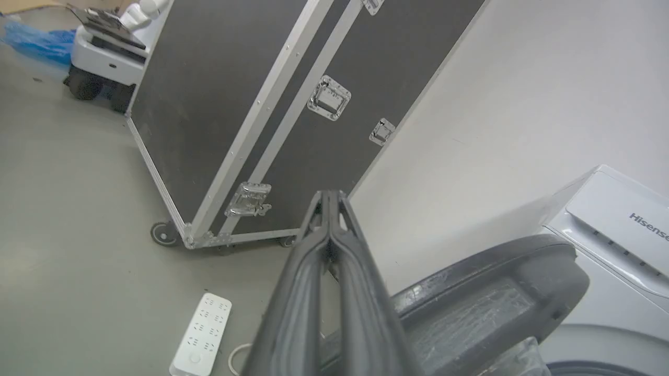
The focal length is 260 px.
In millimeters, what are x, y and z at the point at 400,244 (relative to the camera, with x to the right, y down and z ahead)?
(305, 280, 1160)

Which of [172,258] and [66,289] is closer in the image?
[66,289]

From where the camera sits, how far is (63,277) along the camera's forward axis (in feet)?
2.212

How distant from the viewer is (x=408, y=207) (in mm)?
1143

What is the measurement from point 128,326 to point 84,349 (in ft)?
0.340

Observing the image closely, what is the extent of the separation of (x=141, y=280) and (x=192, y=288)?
15.4 cm

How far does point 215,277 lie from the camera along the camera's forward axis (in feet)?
2.937

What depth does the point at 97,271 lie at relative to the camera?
743mm

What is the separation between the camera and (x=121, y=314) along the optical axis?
679 millimetres

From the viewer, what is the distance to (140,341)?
2.120ft

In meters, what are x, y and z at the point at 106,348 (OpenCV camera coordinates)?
(-0.553, 0.404, 0.589)

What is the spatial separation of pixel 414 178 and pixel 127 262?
3.632 ft

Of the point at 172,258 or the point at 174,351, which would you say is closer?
the point at 174,351

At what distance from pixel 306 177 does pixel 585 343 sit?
75.6 centimetres

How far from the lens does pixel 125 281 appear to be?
757mm

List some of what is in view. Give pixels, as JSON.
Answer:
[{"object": "white power strip", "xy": [200, 333]}, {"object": "black flight case", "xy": [251, 105]}]

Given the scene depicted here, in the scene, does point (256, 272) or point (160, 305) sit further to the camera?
point (256, 272)

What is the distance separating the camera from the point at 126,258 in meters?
0.819
